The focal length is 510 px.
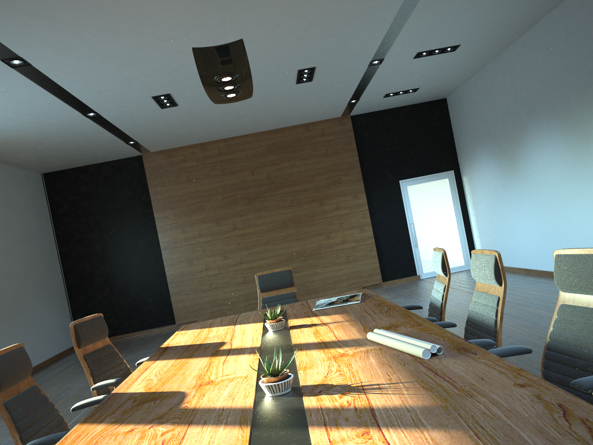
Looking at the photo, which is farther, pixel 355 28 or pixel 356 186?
pixel 356 186

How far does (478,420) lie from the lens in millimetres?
1481

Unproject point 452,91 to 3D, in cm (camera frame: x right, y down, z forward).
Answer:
(321, -317, 1054)

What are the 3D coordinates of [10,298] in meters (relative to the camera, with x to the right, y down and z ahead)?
(-4.73, 0.87, 8.50)

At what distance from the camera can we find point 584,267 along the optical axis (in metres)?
2.25

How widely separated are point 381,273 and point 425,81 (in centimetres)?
399

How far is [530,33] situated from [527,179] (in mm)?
2224

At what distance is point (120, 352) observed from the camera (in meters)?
9.10

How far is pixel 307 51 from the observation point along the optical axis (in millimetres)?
6558

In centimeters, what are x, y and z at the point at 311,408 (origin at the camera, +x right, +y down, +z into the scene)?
(6, 59, 186)

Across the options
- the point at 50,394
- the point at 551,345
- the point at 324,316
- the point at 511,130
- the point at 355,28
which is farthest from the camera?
the point at 511,130

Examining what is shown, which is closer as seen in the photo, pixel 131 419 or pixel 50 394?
pixel 131 419

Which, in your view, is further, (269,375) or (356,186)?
(356,186)

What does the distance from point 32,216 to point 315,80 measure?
6.06 m

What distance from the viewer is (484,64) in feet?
29.2

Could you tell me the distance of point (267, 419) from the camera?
6.07 ft

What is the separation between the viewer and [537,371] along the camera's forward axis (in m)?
4.08

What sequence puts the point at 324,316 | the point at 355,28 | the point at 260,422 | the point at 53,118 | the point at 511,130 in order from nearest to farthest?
the point at 260,422 < the point at 324,316 < the point at 355,28 < the point at 53,118 < the point at 511,130

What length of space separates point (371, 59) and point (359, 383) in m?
6.31

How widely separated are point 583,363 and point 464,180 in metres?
9.17

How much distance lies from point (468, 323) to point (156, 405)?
1992 millimetres

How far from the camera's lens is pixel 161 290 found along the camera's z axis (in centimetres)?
1077

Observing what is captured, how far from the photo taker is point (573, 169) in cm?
705
